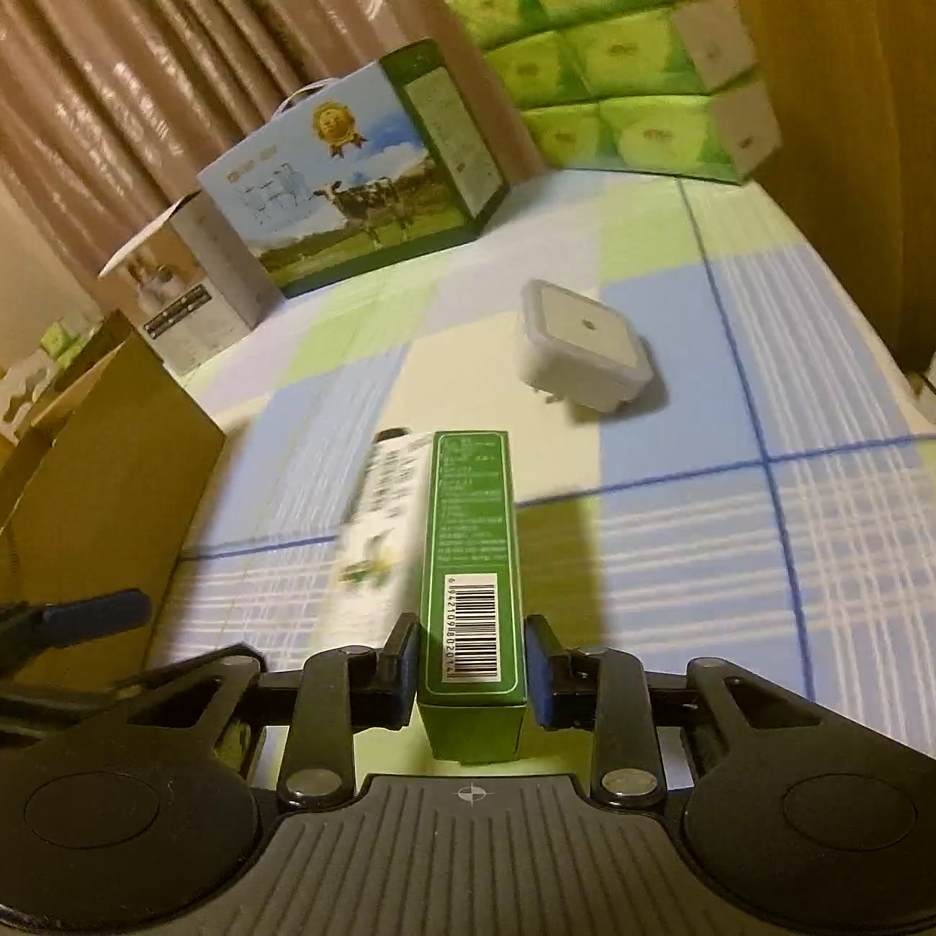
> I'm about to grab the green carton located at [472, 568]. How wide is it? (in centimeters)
about 2.6 cm
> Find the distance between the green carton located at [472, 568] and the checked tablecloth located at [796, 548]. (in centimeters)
about 13.0 cm
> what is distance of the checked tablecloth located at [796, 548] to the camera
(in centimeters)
about 18.0 cm
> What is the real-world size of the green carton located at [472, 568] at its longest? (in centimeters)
about 10.5 cm
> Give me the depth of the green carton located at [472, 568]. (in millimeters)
about 142 mm
